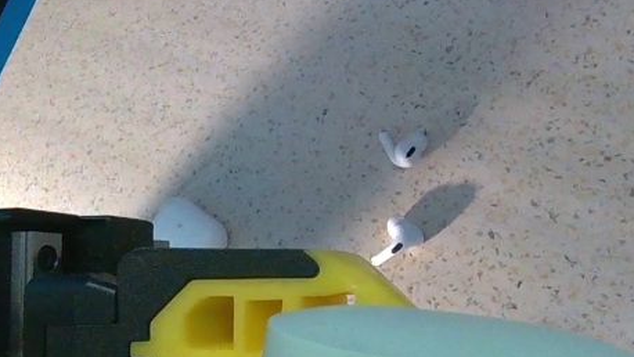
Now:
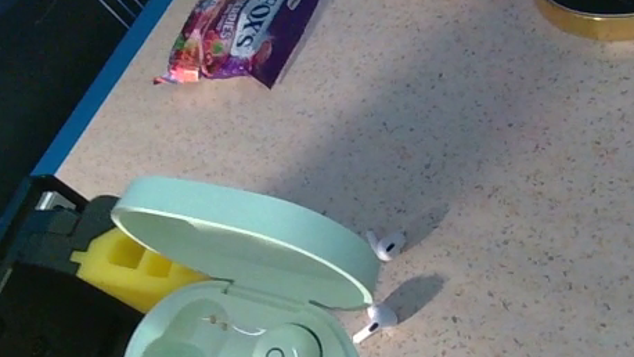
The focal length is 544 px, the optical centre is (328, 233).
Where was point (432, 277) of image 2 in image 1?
[462, 185]
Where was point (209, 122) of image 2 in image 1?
[175, 5]
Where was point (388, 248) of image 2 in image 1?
[408, 153]
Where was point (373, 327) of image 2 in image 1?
[396, 248]
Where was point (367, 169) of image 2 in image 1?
[374, 55]
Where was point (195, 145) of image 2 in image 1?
[161, 35]
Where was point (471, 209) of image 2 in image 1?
[506, 101]
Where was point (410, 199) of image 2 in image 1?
[429, 91]
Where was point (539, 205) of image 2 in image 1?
[591, 93]
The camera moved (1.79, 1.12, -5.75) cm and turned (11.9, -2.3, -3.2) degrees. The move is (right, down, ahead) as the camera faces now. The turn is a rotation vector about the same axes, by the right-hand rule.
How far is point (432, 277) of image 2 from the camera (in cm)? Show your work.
In image 1: (462, 185)
Lens distortion: small
Without the rotation = (462, 185) rotated by (-11.9, 2.3, 3.2) degrees = (485, 307)
Parallax in x = 485 - 432 = 53 px
Pixels from centre = 485 - 328 = 157 px
Depth = (focal length * move right - pixels from centre * move ahead) / parallax = (544 * 1.79 - 157 * (-5.75)) / 53 = (973.76 - (-902.75)) / 53 = 1876.51 / 53 = 35.4 cm
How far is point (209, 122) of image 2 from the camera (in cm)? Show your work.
In image 1: (175, 5)
Lens distortion: small
Without the rotation = (175, 5) rotated by (-11.9, 2.3, 3.2) degrees = (216, 123)
Parallax in x = 216 - 209 = 7 px, too small to triangulate
Depth ~ 54.3 cm
